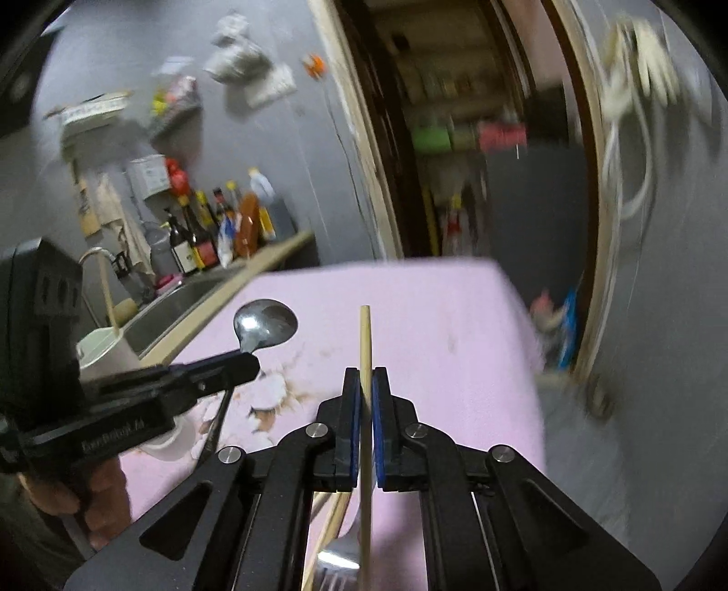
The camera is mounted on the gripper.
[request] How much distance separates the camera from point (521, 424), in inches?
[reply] I'd estimate 6.4 in.
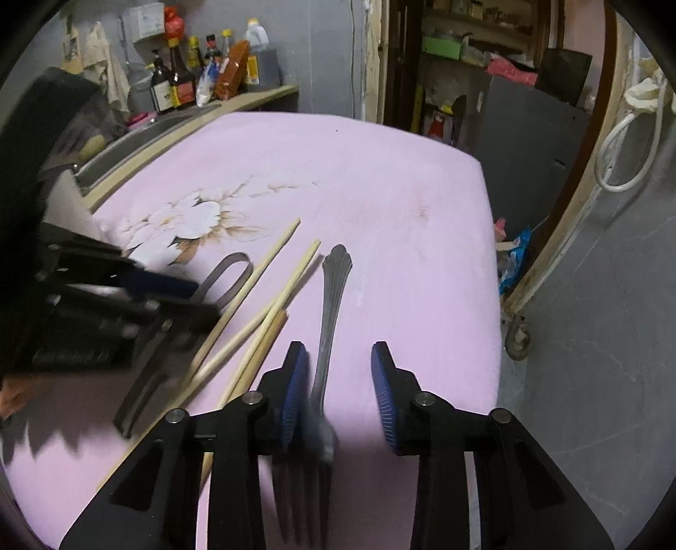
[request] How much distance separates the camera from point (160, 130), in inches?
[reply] I'd estimate 22.2 in.
